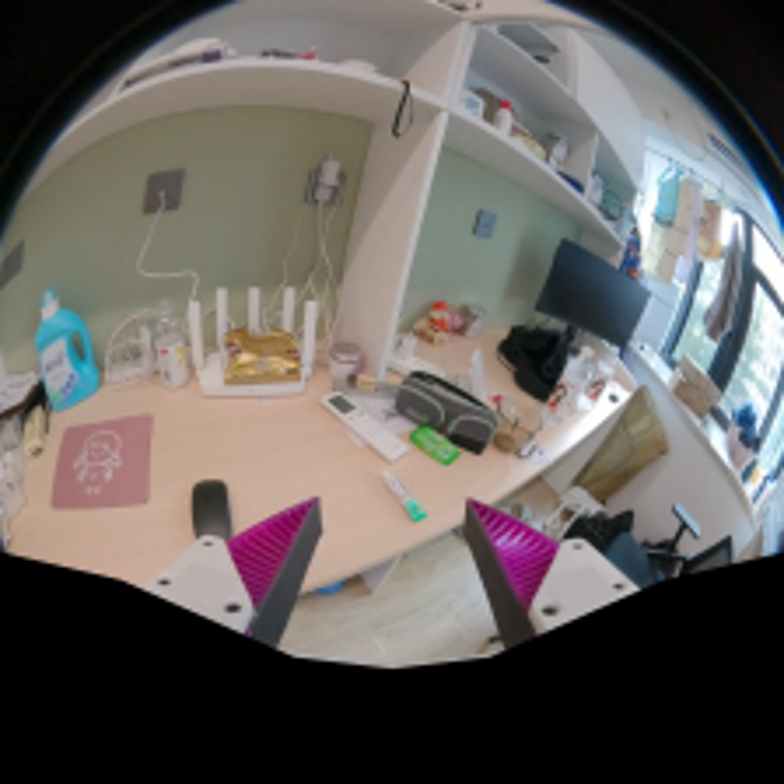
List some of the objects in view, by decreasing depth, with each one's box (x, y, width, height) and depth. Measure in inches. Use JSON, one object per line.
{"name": "black computer monitor", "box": [514, 238, 137, 161], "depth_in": 39.7}
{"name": "glass jar", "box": [329, 343, 31, 45], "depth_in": 25.3}
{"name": "white remote control", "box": [322, 392, 88, 70], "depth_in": 22.8}
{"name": "black pencil case", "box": [396, 371, 101, 84], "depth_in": 22.0}
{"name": "white wifi router", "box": [189, 287, 129, 112], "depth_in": 22.0}
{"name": "green packet", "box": [410, 427, 52, 39], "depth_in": 21.9}
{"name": "gold foil package", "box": [224, 329, 77, 56], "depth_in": 21.2}
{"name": "clear plastic bottle", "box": [154, 301, 35, 87], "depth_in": 18.3}
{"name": "green and white tube", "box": [382, 469, 45, 53], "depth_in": 17.9}
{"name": "black computer mouse", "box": [192, 480, 42, 59], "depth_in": 13.1}

